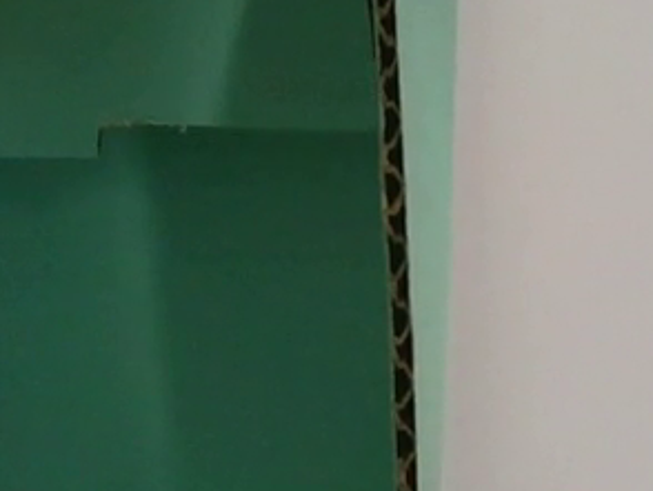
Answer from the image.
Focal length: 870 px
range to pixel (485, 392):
461 millimetres.
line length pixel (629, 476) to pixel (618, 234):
127 millimetres.
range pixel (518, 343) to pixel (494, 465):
69 millimetres.
